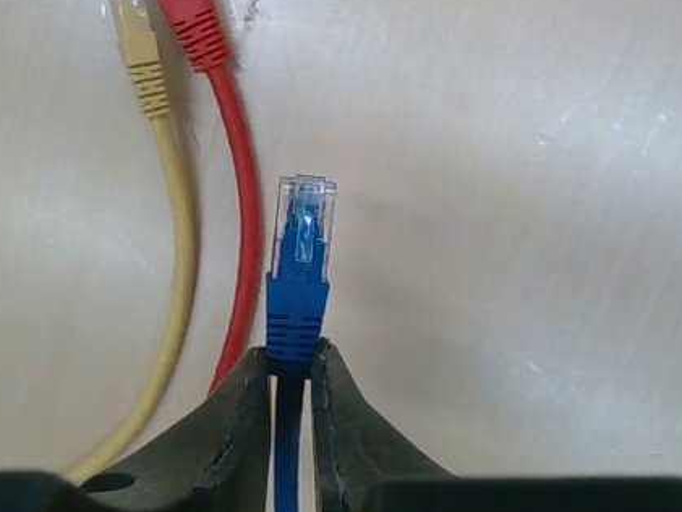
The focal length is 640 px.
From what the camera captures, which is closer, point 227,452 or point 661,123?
point 227,452

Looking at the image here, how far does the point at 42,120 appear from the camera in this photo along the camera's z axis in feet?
0.629

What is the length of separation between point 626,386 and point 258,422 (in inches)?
5.14

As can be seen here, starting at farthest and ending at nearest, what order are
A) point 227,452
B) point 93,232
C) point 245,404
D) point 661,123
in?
point 93,232, point 661,123, point 245,404, point 227,452

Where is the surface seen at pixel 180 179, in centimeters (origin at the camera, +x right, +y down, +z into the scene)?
(-4.7, -2.3, 18.8)

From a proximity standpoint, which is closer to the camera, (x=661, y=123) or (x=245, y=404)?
(x=245, y=404)

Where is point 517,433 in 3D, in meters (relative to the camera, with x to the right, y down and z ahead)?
(0.054, 0.055, 0.197)

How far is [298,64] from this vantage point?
0.182 meters

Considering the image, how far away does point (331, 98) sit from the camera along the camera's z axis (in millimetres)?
183

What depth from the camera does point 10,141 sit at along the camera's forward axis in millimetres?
194

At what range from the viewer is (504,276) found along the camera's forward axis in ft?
0.618

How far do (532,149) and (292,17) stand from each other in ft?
0.250

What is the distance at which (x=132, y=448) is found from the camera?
21.0cm

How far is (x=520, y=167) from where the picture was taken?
182 millimetres

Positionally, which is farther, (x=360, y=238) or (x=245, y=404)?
(x=360, y=238)

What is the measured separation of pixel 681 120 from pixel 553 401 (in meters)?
0.087

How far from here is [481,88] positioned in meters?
0.179

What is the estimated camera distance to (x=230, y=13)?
0.181m

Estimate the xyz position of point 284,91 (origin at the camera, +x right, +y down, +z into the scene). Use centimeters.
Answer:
(-1.6, -4.7, 18.4)

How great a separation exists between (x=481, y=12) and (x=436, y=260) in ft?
0.226

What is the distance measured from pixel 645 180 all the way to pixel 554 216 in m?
0.026

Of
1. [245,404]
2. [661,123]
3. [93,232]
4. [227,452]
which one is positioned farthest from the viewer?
[93,232]

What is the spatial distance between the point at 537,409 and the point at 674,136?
86 mm
